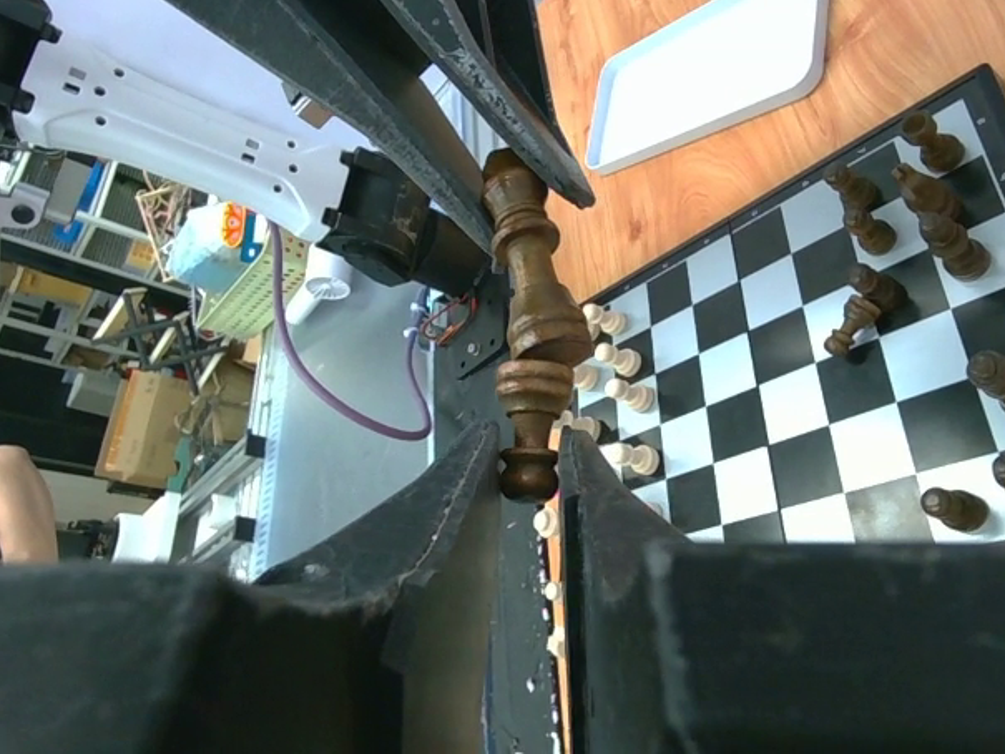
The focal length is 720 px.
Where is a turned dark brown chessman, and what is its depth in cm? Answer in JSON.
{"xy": [547, 331], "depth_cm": 14.2}
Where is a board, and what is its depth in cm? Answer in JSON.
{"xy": [806, 439], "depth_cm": 32.8}
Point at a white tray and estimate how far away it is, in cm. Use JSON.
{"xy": [728, 63], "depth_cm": 46.7}
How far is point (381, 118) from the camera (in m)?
0.158
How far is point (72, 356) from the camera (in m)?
4.466
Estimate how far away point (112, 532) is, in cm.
104.4
